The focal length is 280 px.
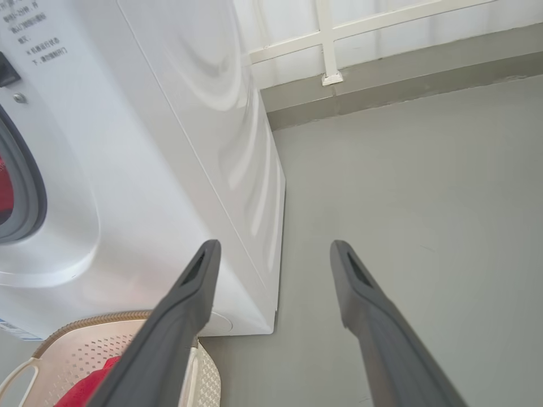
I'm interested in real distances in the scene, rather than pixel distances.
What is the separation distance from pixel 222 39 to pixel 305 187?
40.2cm

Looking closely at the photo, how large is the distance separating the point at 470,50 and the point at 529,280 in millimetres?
775

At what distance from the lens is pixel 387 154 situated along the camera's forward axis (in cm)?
70.6

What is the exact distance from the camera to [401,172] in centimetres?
64.6

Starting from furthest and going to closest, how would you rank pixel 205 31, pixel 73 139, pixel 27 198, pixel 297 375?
pixel 297 375 → pixel 205 31 → pixel 27 198 → pixel 73 139

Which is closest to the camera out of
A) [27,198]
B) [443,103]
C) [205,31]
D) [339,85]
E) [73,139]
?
[73,139]

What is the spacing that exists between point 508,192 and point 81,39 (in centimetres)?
67.2

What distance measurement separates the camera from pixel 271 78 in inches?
40.63

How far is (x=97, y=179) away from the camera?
9.32 inches

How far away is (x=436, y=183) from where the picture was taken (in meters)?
0.59

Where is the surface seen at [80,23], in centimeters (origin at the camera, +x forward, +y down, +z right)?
(15.9, -10.8, -11.5)

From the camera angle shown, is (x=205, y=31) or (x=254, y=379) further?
(x=254, y=379)

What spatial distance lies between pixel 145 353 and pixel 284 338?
0.43 meters

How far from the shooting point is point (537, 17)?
86.8cm

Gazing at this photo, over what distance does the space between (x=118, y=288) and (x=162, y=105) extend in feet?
0.87

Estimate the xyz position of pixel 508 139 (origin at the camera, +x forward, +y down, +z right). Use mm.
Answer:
(619, -143, 532)

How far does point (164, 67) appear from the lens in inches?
9.31

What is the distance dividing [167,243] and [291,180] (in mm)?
488

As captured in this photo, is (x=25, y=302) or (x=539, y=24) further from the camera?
(x=539, y=24)

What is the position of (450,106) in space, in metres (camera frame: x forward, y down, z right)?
(0.777, -0.272, 0.501)

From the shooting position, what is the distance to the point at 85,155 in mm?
220

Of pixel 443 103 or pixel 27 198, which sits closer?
pixel 27 198

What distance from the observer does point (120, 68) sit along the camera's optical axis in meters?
0.18
